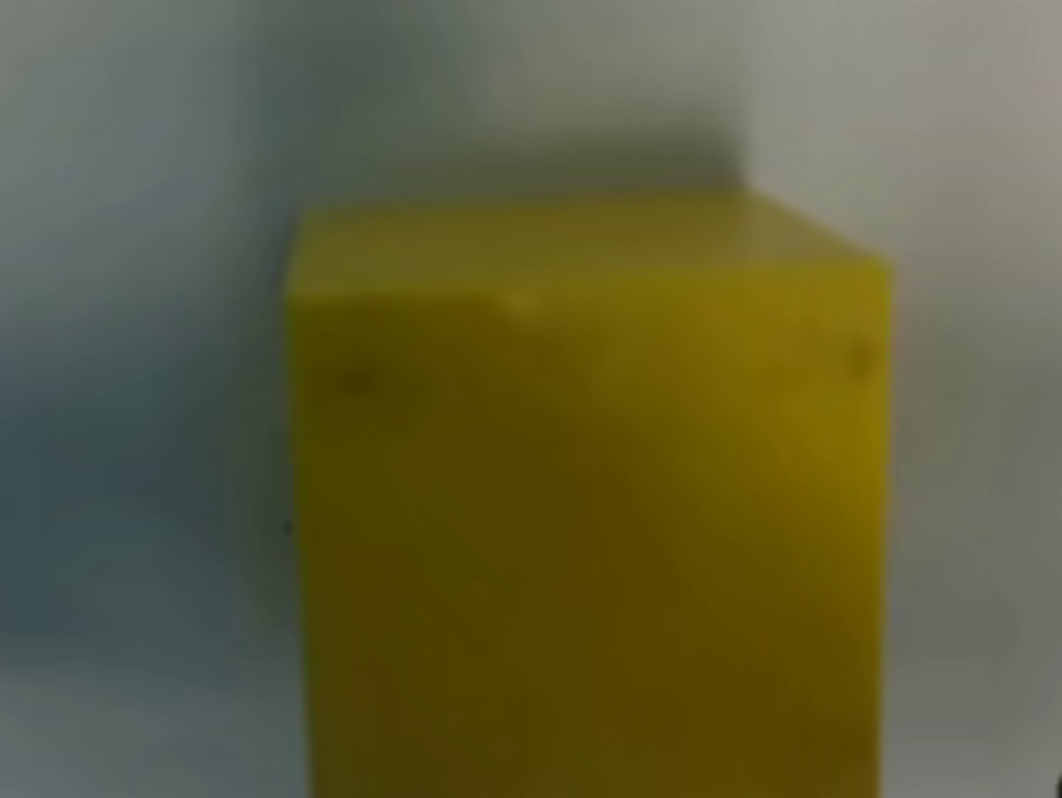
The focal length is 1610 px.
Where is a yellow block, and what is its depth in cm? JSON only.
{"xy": [580, 513], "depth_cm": 11.2}
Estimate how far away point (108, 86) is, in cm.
14.0
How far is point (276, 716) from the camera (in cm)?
15.4
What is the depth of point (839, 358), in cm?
10.9
